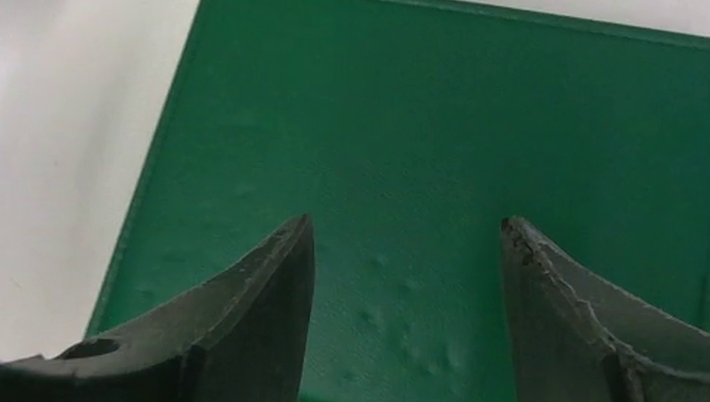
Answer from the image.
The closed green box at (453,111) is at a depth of 243mm.
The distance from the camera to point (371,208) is 243mm.
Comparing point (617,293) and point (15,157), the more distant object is point (15,157).
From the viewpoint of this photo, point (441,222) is 236mm away.
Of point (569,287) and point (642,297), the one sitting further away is point (642,297).
